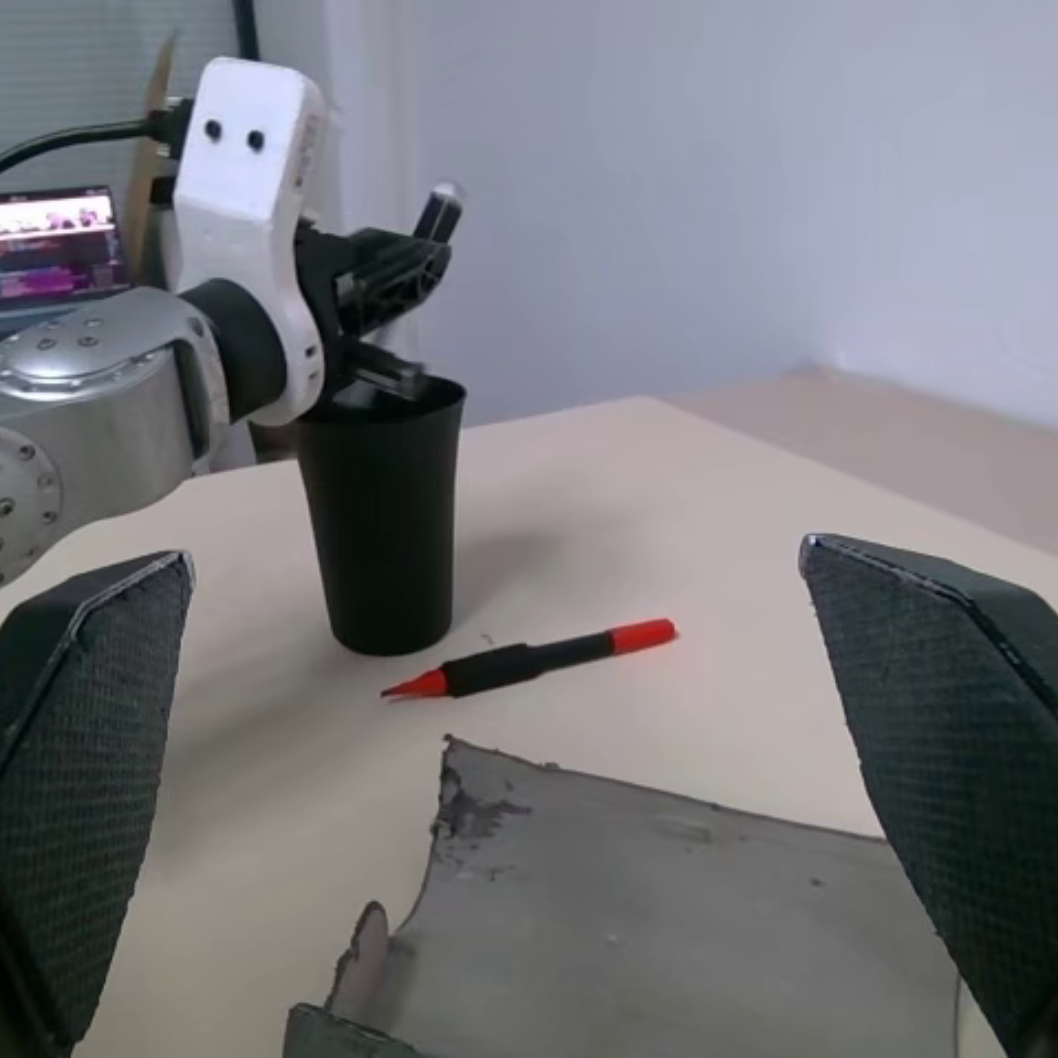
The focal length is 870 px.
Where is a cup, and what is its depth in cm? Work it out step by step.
Pixel: (393, 556)
Opposite edges: (309, 511), (452, 519)
Size in the image = √((452 − 309)² + (519 − 511)²) = 143 px
Actual size ≈ 6.7 cm
Depth = focal length × actual size ÷ size in the image = 870 × 6.7 ÷ 143 = 40.8 cm
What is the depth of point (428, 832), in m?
0.299
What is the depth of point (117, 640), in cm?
7.8
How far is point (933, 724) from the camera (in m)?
0.076
